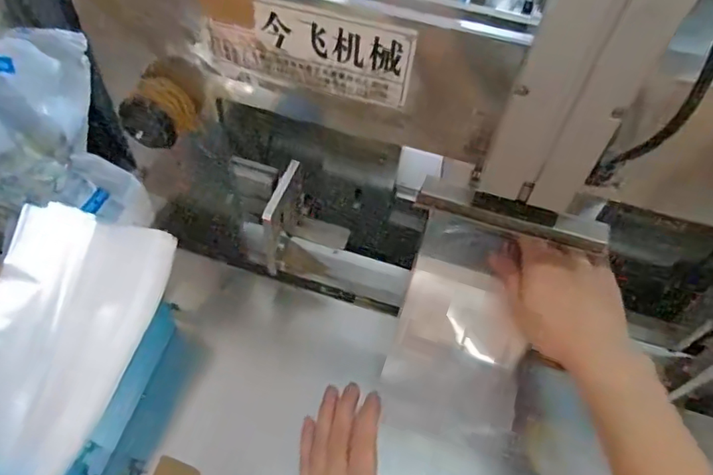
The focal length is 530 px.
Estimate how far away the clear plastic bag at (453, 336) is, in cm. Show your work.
Edges: (453, 216), (455, 425)
Real size: about 19.5 cm
Apparent size = sqrt((455 - 453)^2 + (425 - 216)^2) = 209 px
Depth = focal length * real size / apparent size = 530 * 19.5 / 209 = 49.4 cm
